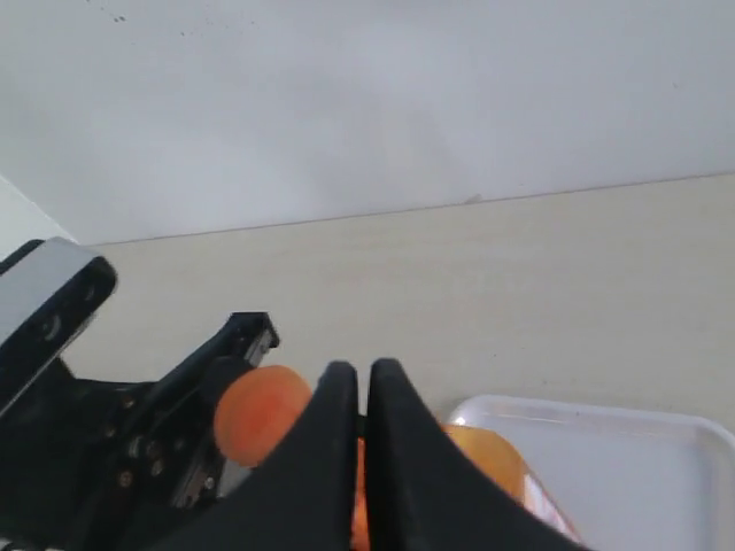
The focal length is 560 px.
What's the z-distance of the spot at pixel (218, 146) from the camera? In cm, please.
73.8 centimetres from the camera.
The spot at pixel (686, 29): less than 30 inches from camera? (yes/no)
Yes.
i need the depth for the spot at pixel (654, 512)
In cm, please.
I'd say 35.8 centimetres.
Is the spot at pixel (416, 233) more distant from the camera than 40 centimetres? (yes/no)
Yes.
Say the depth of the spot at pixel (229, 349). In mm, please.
The camera is 267 millimetres from the spot at pixel (229, 349).
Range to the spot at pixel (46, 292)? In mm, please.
204 millimetres or so.
